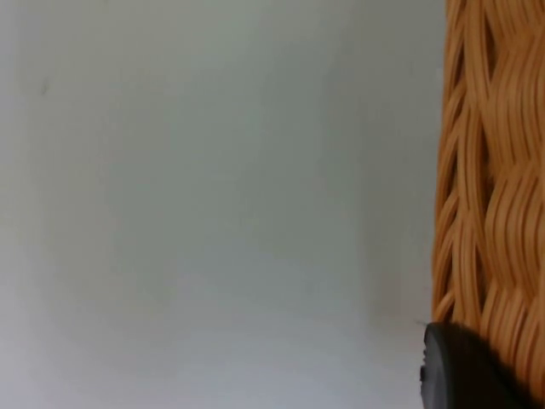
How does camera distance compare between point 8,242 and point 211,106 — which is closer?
point 8,242

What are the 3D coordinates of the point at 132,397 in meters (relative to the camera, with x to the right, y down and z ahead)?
(-0.063, 0.080, 0.230)

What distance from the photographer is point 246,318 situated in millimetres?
252

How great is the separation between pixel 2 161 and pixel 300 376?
16.7 centimetres

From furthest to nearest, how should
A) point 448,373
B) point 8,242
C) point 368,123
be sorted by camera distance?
point 368,123
point 8,242
point 448,373

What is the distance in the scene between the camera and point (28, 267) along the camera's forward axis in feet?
0.705

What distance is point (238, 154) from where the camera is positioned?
25.0 centimetres

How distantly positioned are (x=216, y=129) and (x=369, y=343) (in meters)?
0.137

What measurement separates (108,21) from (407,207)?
176mm

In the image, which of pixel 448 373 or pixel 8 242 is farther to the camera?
pixel 8 242

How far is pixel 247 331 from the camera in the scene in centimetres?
25.2

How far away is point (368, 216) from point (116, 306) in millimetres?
135

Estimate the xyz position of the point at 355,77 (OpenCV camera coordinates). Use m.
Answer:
(0.042, -0.072, 0.274)

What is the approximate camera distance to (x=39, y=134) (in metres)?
0.216

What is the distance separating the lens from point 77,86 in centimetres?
22.1

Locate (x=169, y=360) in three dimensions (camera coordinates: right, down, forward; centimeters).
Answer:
(-4.8, 6.6, 23.7)

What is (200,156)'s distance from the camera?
0.242 meters

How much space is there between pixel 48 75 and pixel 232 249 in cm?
10.9

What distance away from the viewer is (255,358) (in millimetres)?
253

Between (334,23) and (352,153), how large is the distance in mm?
67

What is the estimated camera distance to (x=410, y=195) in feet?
0.948

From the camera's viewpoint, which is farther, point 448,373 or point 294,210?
point 294,210

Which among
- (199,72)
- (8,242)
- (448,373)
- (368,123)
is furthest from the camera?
(368,123)
